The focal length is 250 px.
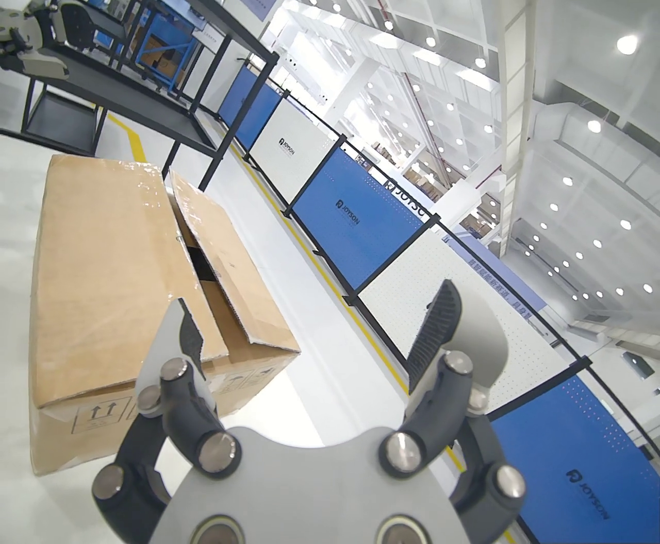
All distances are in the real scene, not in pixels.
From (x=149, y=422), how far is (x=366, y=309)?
100.16 inches

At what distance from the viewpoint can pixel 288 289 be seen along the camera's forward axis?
6.471 ft

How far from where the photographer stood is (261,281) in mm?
361

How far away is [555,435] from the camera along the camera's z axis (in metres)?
1.564

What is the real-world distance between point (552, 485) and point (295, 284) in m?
2.311

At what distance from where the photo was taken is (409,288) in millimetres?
2325

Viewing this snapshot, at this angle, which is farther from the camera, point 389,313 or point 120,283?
point 389,313

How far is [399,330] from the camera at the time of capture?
7.693 ft

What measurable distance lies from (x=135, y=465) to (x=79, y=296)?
0.180 metres

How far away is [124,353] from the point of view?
183 millimetres

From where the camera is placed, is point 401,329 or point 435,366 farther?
point 401,329

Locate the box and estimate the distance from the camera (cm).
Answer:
[103, 268], 20.8 cm

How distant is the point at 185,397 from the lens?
0.232 feet

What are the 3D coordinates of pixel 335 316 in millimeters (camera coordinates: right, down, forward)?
(116, 381, 2180)

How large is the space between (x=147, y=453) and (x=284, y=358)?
25.0cm

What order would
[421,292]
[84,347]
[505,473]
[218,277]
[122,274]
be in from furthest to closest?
[421,292] > [218,277] > [122,274] > [84,347] > [505,473]

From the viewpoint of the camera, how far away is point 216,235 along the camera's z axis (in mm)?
350

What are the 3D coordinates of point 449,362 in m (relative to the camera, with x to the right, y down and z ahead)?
(0.038, 0.026, 0.073)
